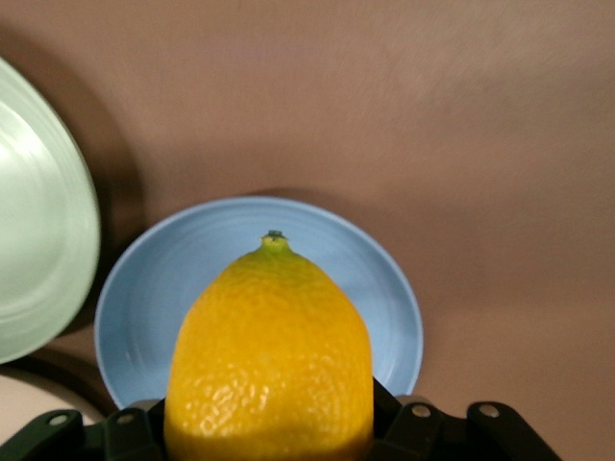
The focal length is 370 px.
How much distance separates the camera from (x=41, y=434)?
9.7 centimetres

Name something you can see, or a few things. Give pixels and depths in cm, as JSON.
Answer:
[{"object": "blue plate", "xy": [384, 299], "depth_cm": 22.6}, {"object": "yellow lemon", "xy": [271, 356], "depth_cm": 8.8}]

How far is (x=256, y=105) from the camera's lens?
0.675ft

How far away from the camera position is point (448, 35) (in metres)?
0.197

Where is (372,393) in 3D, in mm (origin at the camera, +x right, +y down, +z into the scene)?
(18, 47, 107)

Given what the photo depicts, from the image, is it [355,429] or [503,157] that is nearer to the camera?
[355,429]

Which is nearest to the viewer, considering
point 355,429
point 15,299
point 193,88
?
point 355,429

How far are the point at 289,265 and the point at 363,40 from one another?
0.146 metres

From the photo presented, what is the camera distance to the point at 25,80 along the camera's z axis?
18.1cm

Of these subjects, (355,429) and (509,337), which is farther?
(509,337)

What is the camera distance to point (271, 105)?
206mm

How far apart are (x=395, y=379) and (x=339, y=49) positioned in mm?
201

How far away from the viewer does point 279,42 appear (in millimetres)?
197

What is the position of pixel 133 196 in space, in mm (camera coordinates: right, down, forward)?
(-105, -21, 219)

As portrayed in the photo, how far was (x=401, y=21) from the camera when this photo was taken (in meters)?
0.195

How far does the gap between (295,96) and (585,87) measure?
0.162 meters

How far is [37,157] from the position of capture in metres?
0.201

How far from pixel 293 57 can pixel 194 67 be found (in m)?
0.054
